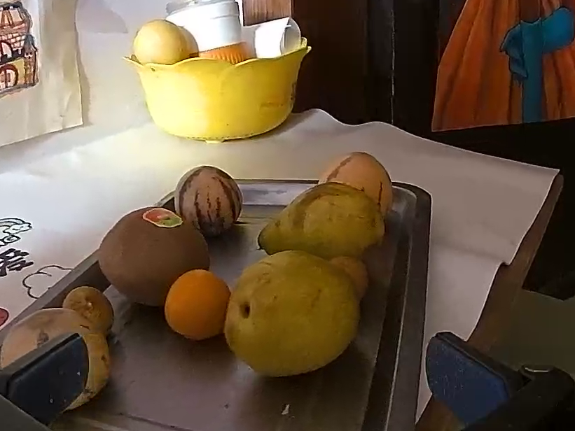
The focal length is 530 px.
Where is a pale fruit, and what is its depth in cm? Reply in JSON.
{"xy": [159, 43], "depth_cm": 49.9}
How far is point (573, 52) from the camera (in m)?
0.96
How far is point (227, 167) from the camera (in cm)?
50.2
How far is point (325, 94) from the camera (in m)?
0.74
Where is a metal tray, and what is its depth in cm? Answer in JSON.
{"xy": [178, 408], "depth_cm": 21.4}
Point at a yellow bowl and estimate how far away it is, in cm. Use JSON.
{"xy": [198, 96], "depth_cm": 52.2}
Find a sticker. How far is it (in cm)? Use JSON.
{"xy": [159, 216], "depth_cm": 28.4}
